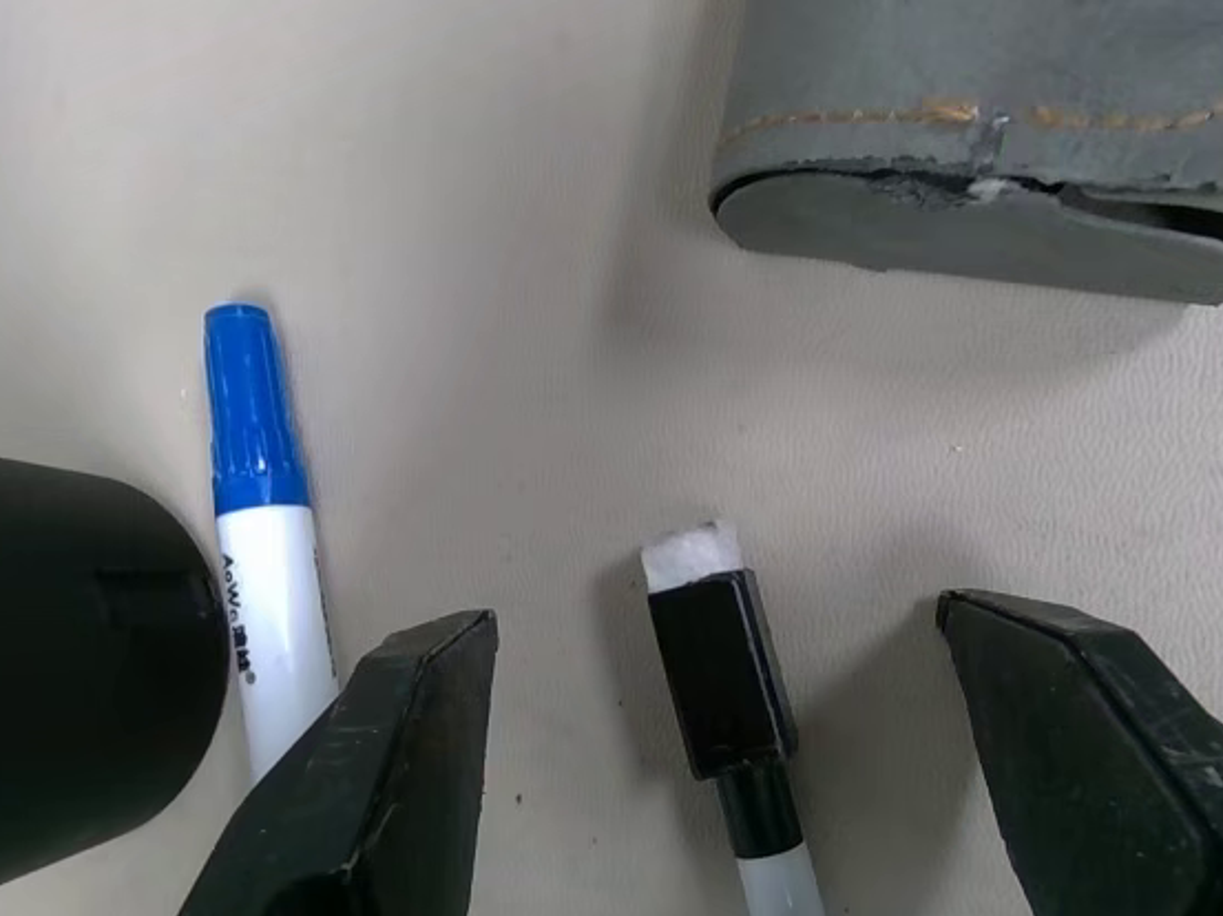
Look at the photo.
Q1. Looking at the picture, what's the actual width of the blue cap, in inches? Return JSON.
A1. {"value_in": 0.4}

Q2. What does the blue cap measure lengthwise, in inches? Return JSON.
A2. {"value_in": 1.2}

Q3. What distance separates the blue cap from the camera, in inches? Return JSON.
A3. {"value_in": 4.8}

